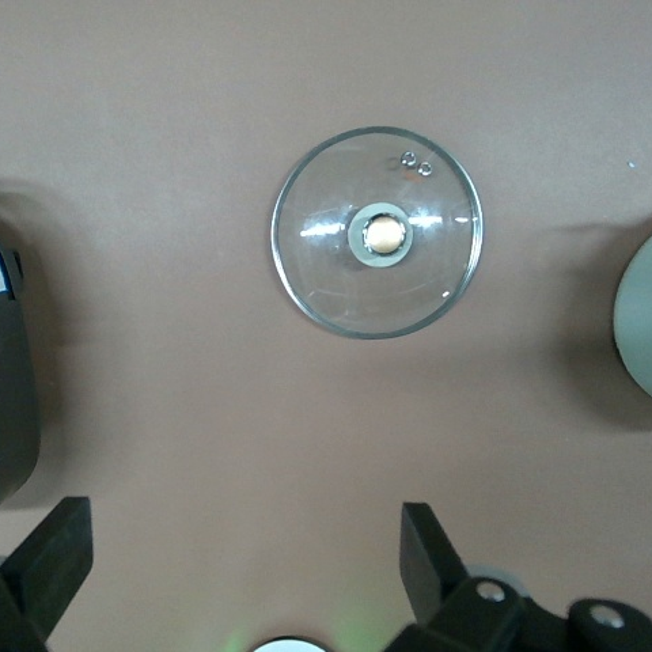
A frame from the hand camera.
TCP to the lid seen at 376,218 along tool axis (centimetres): 40.6
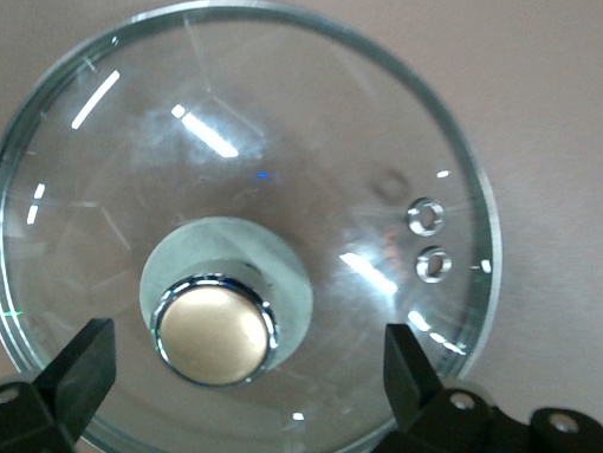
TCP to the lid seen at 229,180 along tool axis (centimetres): 5.2
